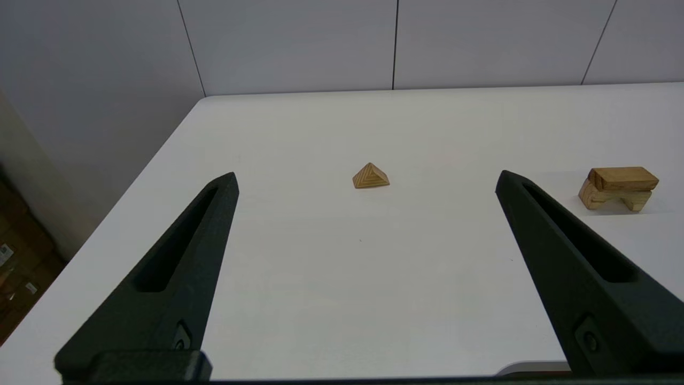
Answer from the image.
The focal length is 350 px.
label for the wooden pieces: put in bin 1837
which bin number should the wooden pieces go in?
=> they should go in bin 1837.
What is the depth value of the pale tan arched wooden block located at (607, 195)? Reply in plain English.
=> In camera coordinates, the pale tan arched wooden block located at (607, 195) has a depth of 402 millimeters.
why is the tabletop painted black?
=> the tabletop isn't black, it's white.
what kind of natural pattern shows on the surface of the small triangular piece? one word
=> grain
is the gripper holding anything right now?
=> no, the gripper is open with nothing between its fingers.
